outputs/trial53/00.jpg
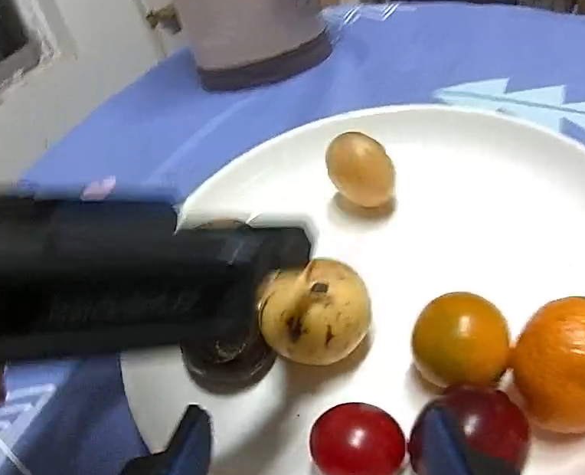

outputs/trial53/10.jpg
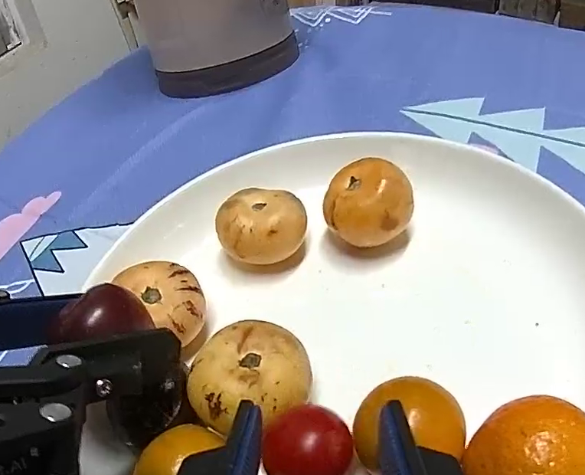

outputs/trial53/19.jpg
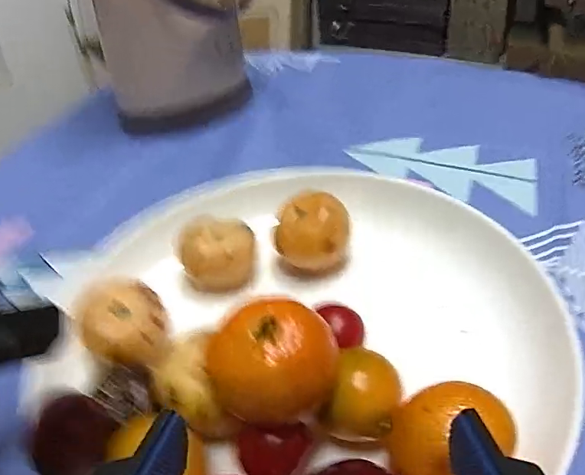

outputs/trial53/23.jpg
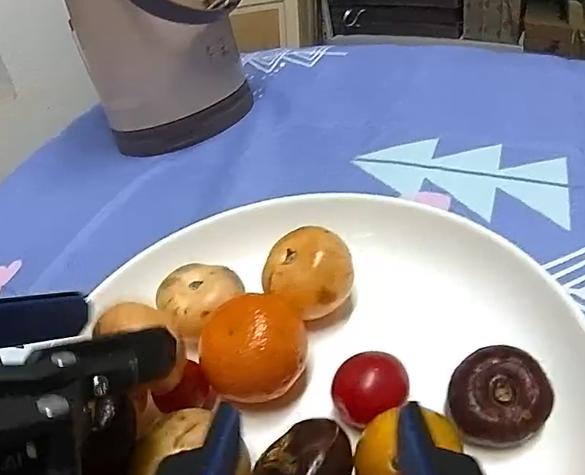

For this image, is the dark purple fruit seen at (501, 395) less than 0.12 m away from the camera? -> No.
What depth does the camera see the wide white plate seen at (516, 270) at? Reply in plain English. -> Roughly 0.195 m.
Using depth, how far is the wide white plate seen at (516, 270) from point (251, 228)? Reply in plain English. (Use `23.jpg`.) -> It comes to 0.141 m.
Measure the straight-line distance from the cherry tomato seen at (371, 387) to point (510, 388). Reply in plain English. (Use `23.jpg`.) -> approx 0.054 m
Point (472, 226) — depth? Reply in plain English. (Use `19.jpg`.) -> Roughly 0.250 m.
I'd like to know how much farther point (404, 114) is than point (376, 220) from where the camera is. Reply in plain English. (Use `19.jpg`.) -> 0.169 m more distance.
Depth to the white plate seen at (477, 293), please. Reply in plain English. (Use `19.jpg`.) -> Approximately 0.234 m.
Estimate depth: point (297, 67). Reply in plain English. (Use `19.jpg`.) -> About 0.581 m from the camera.
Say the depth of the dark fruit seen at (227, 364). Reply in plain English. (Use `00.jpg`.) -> Looks like 0.188 m.
